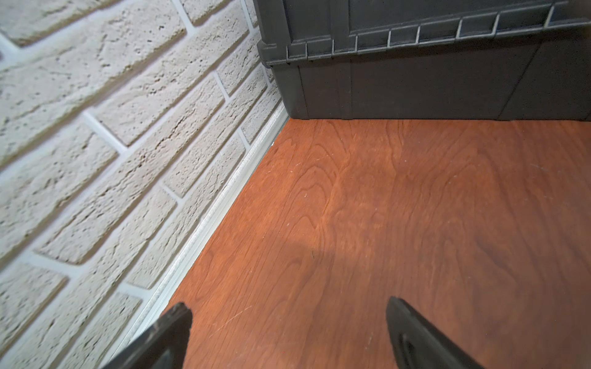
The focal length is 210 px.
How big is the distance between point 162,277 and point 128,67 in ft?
0.833

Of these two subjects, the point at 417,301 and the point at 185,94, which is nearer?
the point at 417,301

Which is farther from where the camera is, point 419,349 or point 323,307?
point 323,307

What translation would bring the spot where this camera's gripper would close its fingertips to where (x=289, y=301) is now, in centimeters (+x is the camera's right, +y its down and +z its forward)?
(-0.3, 5.5, 10.9)

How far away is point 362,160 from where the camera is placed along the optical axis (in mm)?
276

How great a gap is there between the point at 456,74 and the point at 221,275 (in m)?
0.337

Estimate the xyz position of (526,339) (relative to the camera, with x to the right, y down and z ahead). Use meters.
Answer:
(0.166, 0.100, 0.146)

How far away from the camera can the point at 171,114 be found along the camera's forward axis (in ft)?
0.856

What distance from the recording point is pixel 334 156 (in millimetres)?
294

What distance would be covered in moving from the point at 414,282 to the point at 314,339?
10.1cm

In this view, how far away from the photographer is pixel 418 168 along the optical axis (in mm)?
247

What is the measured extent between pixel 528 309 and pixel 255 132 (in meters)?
0.406

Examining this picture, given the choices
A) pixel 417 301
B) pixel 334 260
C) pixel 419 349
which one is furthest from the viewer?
pixel 334 260

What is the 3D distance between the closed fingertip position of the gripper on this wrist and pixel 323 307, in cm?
11.5

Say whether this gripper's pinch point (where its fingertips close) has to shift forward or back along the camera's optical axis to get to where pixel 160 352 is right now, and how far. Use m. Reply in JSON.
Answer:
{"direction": "back", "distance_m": 0.025}

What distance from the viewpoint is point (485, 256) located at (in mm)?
180

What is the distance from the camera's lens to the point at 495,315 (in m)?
0.157

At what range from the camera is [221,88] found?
1.048 ft

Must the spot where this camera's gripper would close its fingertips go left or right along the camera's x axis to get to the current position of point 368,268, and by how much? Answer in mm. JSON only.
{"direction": "right", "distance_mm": 74}

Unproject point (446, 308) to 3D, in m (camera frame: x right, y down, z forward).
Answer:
(0.126, 0.092, 0.168)

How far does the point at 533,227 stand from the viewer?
183 millimetres

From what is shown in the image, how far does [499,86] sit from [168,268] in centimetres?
46.6

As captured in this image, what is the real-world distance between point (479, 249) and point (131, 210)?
364 mm

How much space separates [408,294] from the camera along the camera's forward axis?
0.589 feet

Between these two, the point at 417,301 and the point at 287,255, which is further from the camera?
the point at 287,255

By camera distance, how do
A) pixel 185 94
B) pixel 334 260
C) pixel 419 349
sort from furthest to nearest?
pixel 185 94, pixel 334 260, pixel 419 349

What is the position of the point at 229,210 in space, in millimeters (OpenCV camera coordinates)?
(-87, 30, 288)
